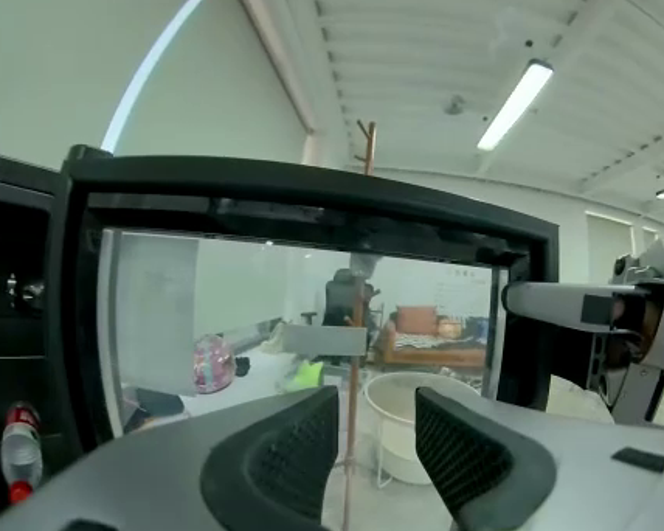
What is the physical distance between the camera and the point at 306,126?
7.434 feet

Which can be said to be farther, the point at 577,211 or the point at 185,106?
the point at 577,211

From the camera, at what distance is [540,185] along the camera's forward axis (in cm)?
263.1

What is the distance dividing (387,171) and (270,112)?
2063mm

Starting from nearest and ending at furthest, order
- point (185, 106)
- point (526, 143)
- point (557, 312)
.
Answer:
point (557, 312) → point (185, 106) → point (526, 143)

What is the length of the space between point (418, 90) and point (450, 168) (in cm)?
141.9

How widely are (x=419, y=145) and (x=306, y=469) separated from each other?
3416 mm

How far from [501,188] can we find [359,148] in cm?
222.6

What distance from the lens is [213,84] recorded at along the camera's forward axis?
103.7cm

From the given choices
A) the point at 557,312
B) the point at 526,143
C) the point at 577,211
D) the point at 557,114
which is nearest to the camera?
the point at 557,312

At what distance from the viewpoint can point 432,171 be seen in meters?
3.03

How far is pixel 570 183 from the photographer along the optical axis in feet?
8.16

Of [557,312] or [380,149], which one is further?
[380,149]

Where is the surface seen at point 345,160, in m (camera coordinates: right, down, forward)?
(0.154, -1.483, 3.177)

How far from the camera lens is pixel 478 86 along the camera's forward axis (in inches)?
62.87

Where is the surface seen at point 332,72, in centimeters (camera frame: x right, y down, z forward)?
(-6.3, -181.3, 187.3)

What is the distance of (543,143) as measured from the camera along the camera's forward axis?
6.408 feet

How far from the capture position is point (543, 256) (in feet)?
0.44

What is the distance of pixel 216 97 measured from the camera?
3.574 feet

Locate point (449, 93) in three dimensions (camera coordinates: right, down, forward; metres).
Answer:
(1.073, -1.713, 1.818)

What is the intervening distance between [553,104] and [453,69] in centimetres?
108.6

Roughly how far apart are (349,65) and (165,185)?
242.0 cm

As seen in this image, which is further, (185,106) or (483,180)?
(483,180)
